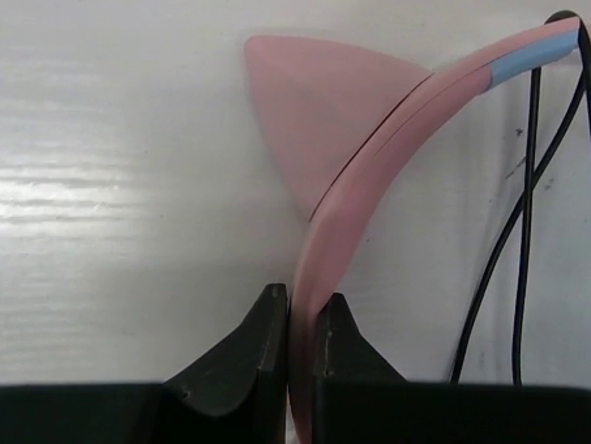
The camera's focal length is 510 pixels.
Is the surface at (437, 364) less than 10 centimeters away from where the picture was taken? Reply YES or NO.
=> NO
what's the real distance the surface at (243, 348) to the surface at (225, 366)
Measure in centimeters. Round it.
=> 1 centimeter
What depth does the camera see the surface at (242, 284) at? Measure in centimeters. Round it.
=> 15 centimeters
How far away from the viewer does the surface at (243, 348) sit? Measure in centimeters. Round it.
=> 10 centimeters
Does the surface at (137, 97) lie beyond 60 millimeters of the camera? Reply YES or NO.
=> YES
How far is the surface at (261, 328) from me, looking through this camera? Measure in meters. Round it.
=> 0.11 meters
